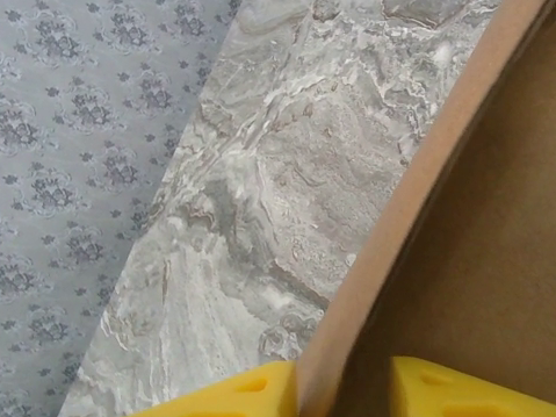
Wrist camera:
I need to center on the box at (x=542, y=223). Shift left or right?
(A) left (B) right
B
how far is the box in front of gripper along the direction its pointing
1 cm
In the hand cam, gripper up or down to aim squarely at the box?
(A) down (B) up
B
